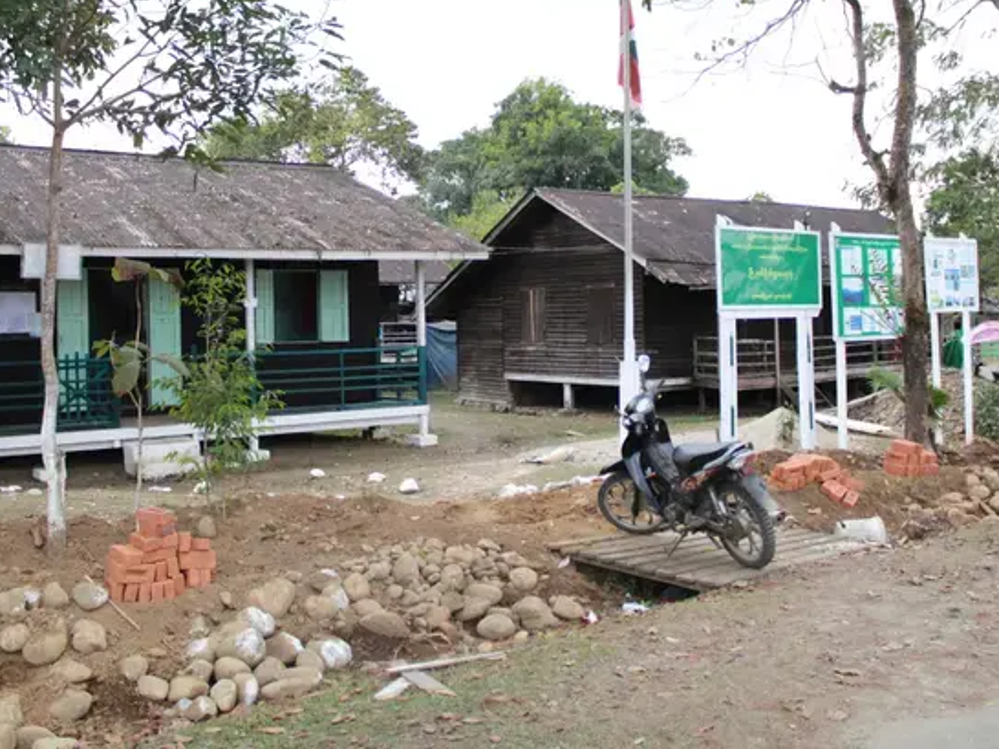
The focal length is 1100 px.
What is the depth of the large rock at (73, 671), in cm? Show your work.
Endpoints: (51, 666), (91, 679)
Physical span ~ 19.6 cm
Span in pixels = sqrt((91 - 51)**2 + (679 - 666)**2) = 42 px
Distance = focal length * physical span / span in pixels = 1100 * 19.6 / 42 = 513.3 cm
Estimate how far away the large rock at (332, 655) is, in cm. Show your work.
Endpoints: (307, 647), (351, 647)
Physical span ~ 22.8 cm
Span in pixels = 351 - 307 = 44 px
Distance = focal length * physical span / span in pixels = 1100 * 22.8 / 44 = 570.0 cm
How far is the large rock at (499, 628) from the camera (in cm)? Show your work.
Endpoints: (475, 628), (517, 628)
Physical span ~ 24.4 cm
Span in pixels = 517 - 475 = 42 px
Distance = focal length * physical span / span in pixels = 1100 * 24.4 / 42 = 639.0 cm
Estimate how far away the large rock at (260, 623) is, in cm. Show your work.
Endpoints: (242, 609), (274, 634)
Physical span ~ 20.7 cm
Span in pixels = sqrt((274 - 242)**2 + (634 - 609)**2) = 41 px
Distance = focal length * physical span / span in pixels = 1100 * 20.7 / 41 = 555.4 cm
